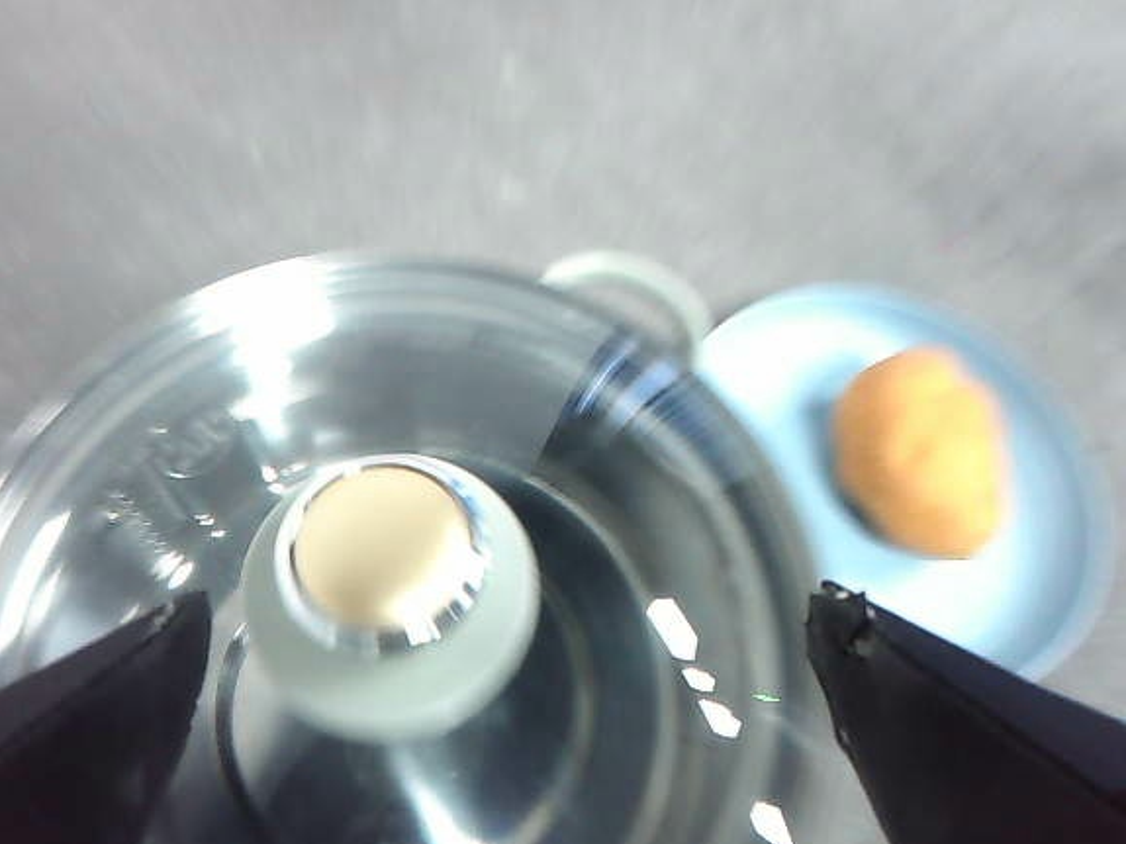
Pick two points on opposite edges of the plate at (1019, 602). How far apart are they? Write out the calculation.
Real size: about 20.2 cm
Edges: (817, 287), (1050, 668)
Size in pixels = sqrt((1050 - 817)^2 + (668 - 287)^2) = 447 px
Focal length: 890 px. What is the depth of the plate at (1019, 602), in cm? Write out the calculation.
Depth = focal length * real size / size in pixels = 890 * 20.2 / 447 = 40.2 cm
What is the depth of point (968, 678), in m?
0.100
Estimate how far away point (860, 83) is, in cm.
54.5
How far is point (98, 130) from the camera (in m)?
0.494
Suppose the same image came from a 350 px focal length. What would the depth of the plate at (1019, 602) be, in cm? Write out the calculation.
Depth = focal length * real size / size in pixels = 350 * 20.2 / 447 = 15.8 cm
